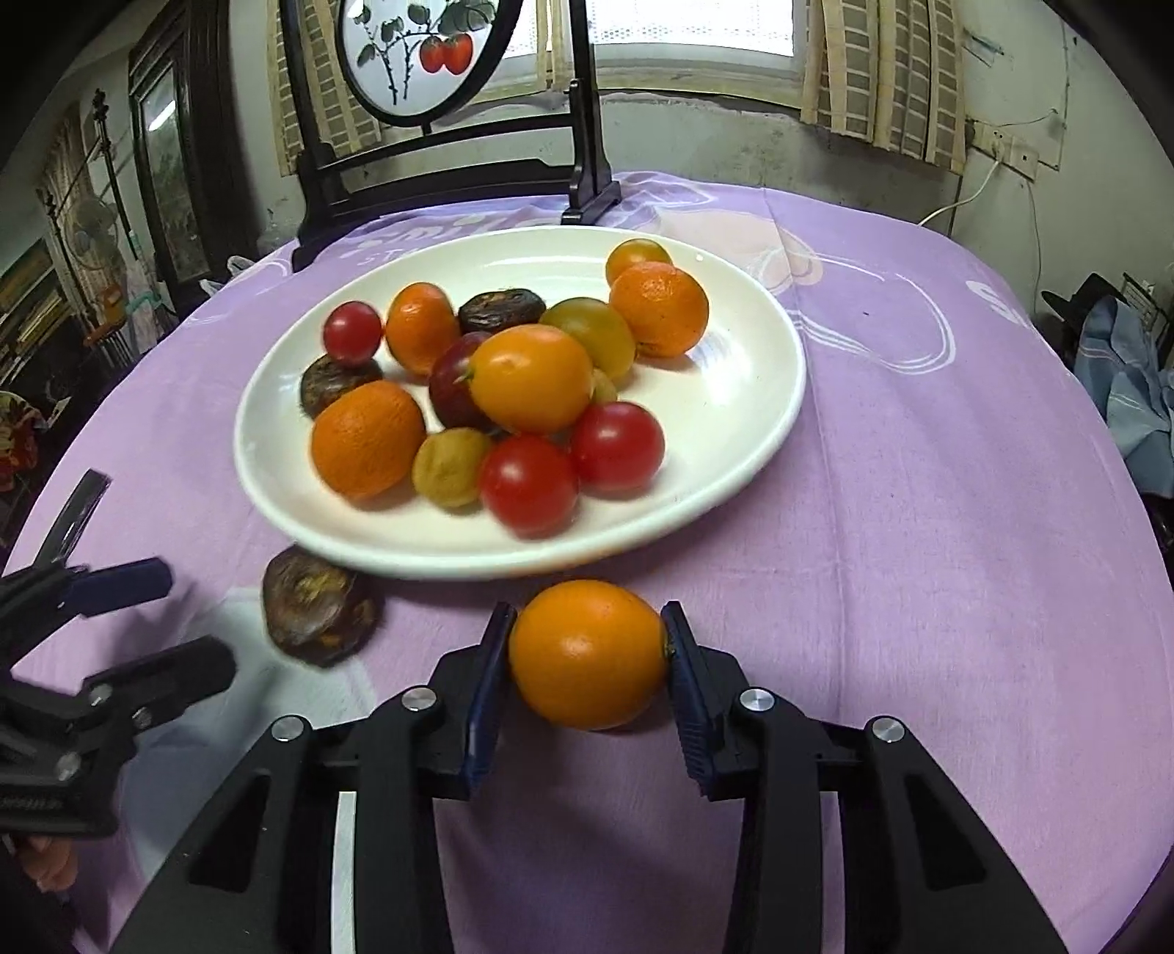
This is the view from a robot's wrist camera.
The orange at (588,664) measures 3.6 cm across.
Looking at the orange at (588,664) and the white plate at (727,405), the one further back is the white plate.
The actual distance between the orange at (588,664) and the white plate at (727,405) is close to 12.5 cm.
